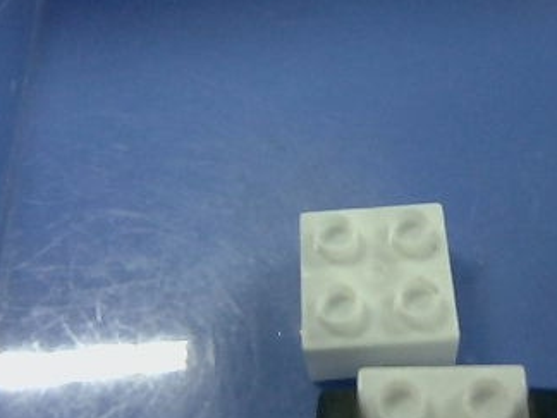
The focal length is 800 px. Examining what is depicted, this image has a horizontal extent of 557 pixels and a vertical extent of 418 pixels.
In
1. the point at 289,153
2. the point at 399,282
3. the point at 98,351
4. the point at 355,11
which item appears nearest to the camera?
the point at 399,282

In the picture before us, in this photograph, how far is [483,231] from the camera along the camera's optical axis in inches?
7.63

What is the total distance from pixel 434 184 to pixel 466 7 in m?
0.06

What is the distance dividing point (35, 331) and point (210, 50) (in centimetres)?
9.1

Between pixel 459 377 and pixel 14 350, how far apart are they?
0.337ft

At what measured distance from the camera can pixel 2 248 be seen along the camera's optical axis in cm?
20.8

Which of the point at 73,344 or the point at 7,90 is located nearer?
the point at 73,344

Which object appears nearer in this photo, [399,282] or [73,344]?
[399,282]

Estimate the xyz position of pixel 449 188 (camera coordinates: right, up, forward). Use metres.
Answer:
(0.044, 0.005, 0.201)

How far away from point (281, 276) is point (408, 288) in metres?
0.04

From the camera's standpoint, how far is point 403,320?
0.16 meters

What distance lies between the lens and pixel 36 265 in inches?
8.04

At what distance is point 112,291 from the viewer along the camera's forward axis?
198mm

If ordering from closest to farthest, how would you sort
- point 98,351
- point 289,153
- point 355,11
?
point 98,351
point 289,153
point 355,11

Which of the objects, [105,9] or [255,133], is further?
[105,9]

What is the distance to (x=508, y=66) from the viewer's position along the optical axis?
21.9 cm

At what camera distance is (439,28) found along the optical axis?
23.0 cm

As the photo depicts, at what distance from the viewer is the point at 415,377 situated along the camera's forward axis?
151 mm

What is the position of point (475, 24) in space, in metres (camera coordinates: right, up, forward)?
(0.058, 0.054, 0.229)

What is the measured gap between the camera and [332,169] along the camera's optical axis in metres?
0.21

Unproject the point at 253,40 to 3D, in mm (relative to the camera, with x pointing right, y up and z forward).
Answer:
(-7, 49, 235)

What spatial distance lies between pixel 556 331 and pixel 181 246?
3.61 inches
